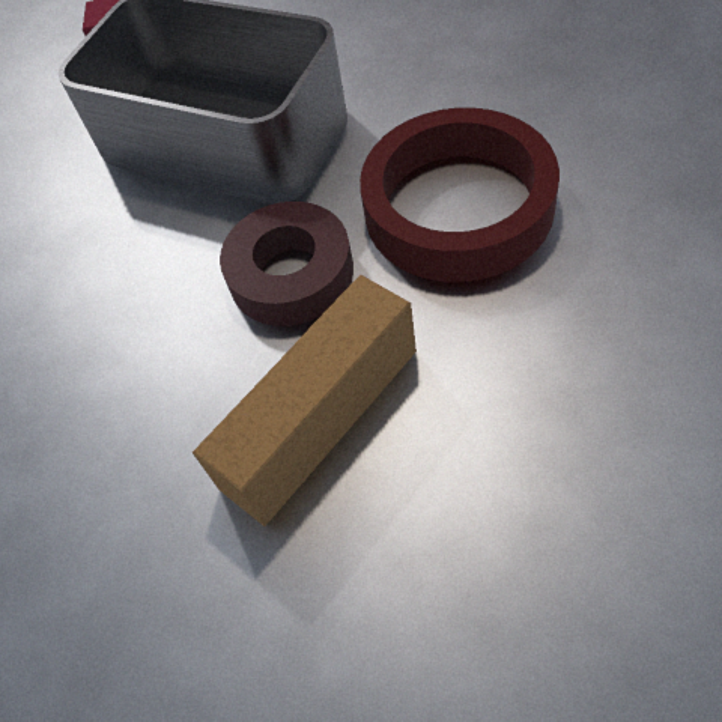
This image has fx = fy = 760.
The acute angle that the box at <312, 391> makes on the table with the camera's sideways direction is 51°.
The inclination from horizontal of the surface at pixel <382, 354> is 90°.
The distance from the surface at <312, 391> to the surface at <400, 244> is 101 millimeters.
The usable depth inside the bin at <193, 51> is 54 millimeters.
